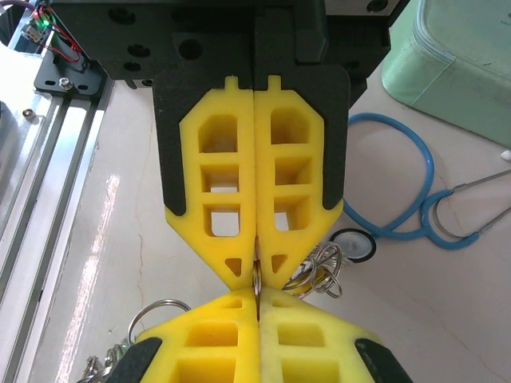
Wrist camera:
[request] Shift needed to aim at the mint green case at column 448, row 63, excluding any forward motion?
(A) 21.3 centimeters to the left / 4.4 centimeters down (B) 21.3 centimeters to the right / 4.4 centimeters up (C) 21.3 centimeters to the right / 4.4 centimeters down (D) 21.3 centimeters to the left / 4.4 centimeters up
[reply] (B)
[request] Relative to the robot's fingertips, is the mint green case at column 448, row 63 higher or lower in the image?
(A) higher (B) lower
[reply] (A)
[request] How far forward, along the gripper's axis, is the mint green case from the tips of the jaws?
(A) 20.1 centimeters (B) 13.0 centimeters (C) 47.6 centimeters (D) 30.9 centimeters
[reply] (D)
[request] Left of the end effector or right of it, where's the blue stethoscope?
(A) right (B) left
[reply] (A)
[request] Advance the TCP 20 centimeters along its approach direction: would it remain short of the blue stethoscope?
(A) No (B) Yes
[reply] (B)
